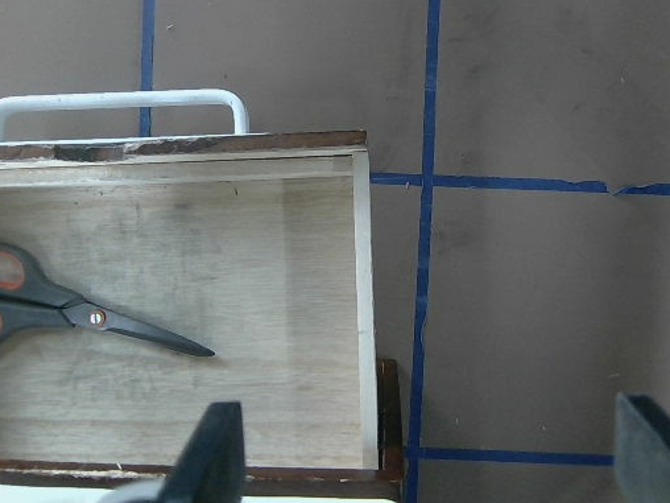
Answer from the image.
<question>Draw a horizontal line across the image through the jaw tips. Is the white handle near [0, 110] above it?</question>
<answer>yes</answer>
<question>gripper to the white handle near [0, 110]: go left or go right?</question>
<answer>left</answer>
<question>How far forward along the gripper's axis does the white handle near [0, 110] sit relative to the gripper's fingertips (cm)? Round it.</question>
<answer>23 cm</answer>
